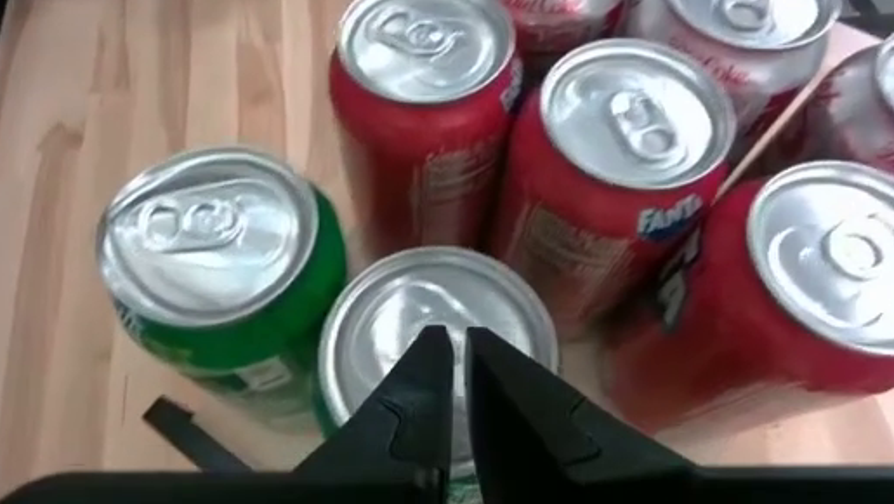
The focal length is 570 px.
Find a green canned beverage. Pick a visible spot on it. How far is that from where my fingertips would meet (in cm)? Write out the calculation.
Where the fingertips would meet: pixel (470, 355), depth ≈ 10.9 cm
Green canned beverage: pixel (219, 232), depth ≈ 14.3 cm
Ahead = object depth - fingertip depth = 14.3 - 10.9 = 3.4 cm
Right of the fingertips ≈ -6.0 cm
Down from the fingertips ≈ -2.5 cm
Distance = √(ahead² + right² + down²) = √(3.4² + (-6.0)² + (-2.5)²) = 7.3 cm
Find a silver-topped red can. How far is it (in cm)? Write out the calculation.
Location: (424, 63)
Edges: (338, 120), (512, 104)
Span in the image = √((512 - 338)² + (120 - 104)²) = 175 px
True span ≈ 5.5 cm
Depth = focal length · true span / span in the image = 570 · 5.5 / 175 = 17.9 cm
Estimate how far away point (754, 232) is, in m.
0.14
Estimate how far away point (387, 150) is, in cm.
17.7
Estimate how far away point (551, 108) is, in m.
0.16
